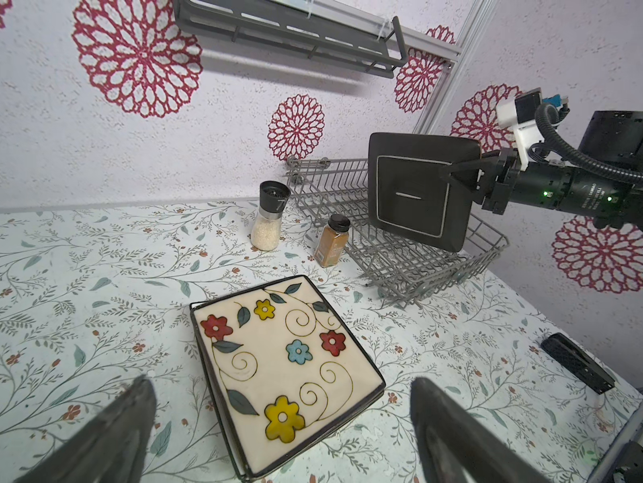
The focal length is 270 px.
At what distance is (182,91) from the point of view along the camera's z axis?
1.711 feet

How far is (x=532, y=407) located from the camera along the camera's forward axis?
50.1 centimetres

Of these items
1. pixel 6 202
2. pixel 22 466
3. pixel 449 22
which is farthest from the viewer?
pixel 449 22

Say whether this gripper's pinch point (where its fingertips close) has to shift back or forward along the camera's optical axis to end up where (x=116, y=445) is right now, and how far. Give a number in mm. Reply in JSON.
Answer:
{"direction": "back", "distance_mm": 30}

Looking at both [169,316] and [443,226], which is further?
[443,226]

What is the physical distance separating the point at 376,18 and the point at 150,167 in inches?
23.79

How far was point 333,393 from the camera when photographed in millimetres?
358

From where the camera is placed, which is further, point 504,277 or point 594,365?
point 504,277

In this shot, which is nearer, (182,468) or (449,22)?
(182,468)

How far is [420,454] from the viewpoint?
0.09 meters

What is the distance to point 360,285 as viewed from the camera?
59.2 cm

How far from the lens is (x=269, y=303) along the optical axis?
0.43m

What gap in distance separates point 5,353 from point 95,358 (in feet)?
0.34

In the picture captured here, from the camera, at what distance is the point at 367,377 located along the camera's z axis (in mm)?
388

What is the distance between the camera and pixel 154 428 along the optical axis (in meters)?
0.08

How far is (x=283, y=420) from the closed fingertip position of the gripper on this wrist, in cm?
26.7

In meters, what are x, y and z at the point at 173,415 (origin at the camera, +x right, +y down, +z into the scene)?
(-0.180, 0.198, 0.309)

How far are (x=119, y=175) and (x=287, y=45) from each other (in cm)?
43.3

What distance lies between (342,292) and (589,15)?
2.488ft

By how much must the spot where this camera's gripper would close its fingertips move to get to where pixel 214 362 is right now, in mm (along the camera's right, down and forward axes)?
(-123, 93, 235)

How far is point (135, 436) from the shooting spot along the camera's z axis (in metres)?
0.07

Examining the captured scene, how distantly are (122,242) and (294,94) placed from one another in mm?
499

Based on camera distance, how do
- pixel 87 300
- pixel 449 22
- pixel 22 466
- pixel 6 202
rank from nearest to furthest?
pixel 22 466, pixel 87 300, pixel 6 202, pixel 449 22

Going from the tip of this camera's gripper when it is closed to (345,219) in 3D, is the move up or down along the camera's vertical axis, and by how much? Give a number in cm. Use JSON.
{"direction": "up", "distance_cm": 9.3}

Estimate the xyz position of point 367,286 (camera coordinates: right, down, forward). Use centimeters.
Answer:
(9.2, 9.0, 59.6)

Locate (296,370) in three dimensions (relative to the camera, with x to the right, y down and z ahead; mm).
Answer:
(-37, 165, 368)
